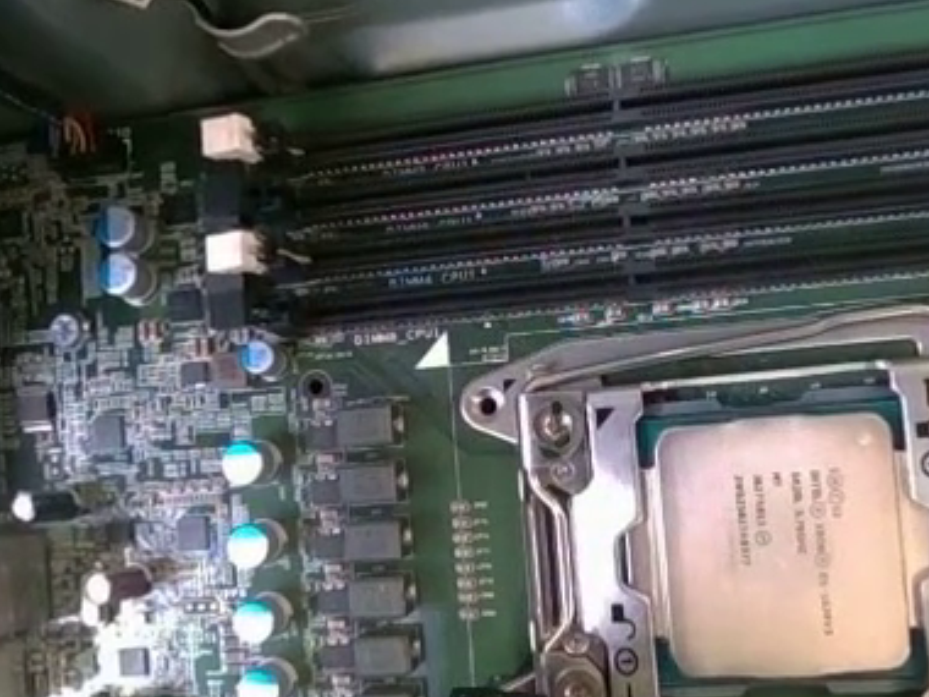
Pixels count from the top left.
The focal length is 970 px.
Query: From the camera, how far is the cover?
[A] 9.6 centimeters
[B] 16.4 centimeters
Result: [B] 16.4 centimeters
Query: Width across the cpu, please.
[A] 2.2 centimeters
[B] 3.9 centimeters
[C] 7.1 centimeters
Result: [B] 3.9 centimeters
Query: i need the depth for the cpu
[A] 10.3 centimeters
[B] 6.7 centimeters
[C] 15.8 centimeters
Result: [C] 15.8 centimeters
